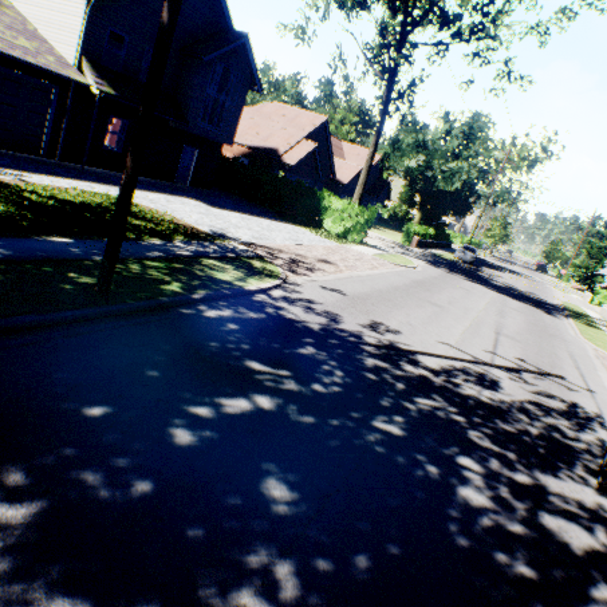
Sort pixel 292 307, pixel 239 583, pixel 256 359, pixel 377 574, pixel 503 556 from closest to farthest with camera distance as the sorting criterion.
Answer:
pixel 239 583, pixel 377 574, pixel 503 556, pixel 256 359, pixel 292 307

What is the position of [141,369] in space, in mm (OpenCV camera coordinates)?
(-2135, 850, 5822)

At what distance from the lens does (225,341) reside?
746cm

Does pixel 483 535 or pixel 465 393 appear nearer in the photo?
pixel 483 535

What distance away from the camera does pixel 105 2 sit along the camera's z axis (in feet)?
56.4

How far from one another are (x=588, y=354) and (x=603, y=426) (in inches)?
360

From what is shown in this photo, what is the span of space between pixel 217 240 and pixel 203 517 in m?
11.0

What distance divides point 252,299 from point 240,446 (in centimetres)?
529

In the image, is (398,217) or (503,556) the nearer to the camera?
(503,556)

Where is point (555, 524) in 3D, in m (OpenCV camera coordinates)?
(3.24, 2.81, 5.61)

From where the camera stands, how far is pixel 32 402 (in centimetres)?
460

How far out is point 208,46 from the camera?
68.8 feet

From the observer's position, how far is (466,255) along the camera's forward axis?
40021 mm

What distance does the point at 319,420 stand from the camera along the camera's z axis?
6.08m

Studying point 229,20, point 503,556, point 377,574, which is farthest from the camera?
point 229,20

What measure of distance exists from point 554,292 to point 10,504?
159ft

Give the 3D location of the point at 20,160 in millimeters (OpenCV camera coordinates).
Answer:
(-10598, -5425, 16096)

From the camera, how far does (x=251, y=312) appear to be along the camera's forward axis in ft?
30.0

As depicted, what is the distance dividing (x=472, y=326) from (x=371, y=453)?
10696 millimetres

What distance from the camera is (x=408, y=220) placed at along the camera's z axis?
5498cm

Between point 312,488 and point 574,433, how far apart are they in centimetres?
670

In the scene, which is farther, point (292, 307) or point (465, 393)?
point (292, 307)

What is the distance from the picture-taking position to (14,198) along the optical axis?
35.7 feet
